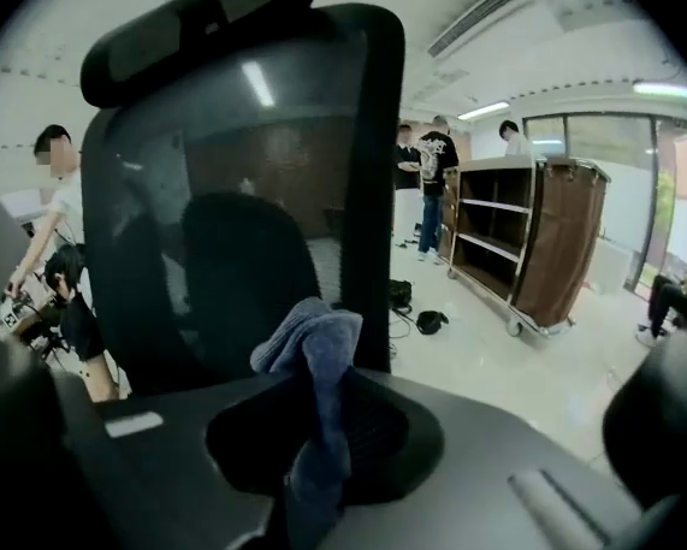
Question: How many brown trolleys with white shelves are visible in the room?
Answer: One trolley

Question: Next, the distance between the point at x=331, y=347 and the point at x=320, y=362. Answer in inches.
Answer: 0.4 in

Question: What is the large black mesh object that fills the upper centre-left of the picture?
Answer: The back of an office chair

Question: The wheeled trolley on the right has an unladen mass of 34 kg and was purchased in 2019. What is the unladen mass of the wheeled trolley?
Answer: The unladen mass of the wheeled trolley is 34 kg.

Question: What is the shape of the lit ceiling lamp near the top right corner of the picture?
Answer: Long and narrow

